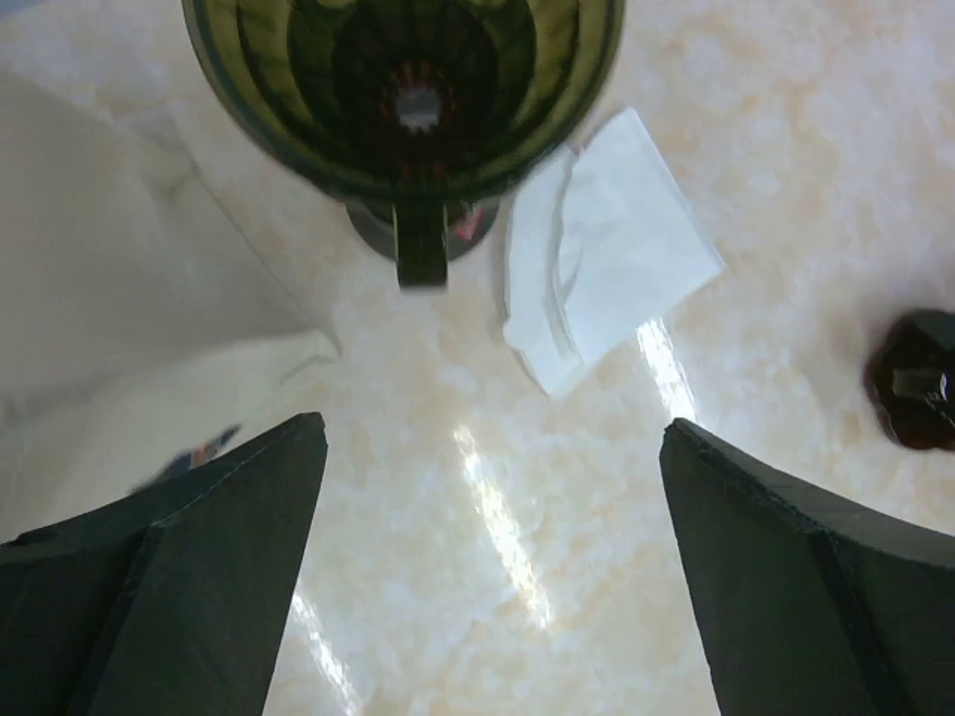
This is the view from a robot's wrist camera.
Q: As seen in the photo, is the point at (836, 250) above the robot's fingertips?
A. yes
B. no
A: A
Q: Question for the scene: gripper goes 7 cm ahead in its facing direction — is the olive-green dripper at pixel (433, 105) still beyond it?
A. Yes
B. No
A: A
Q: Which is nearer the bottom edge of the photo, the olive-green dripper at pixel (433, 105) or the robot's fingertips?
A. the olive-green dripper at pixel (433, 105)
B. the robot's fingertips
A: B
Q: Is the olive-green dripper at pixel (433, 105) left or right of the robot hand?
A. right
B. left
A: B
